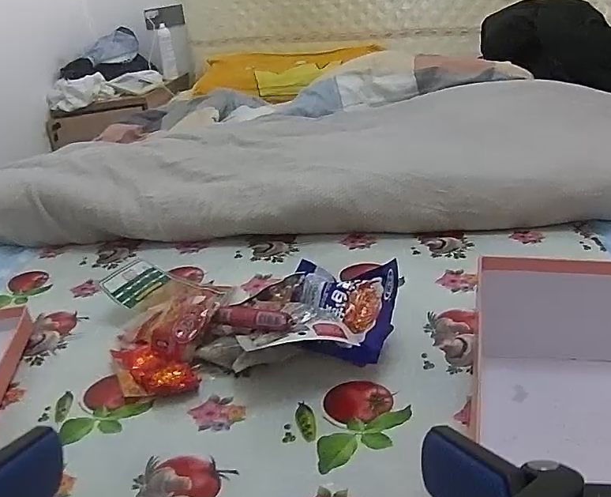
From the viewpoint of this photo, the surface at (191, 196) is 90.7 centimeters away.
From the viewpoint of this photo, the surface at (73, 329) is 70.6 centimeters away.
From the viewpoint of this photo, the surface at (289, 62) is 198.0 centimeters away.
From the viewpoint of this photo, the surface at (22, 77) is 184.1 centimeters away.
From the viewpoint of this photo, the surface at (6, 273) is 87.0 centimeters away.
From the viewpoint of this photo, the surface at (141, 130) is 149.1 centimeters away.
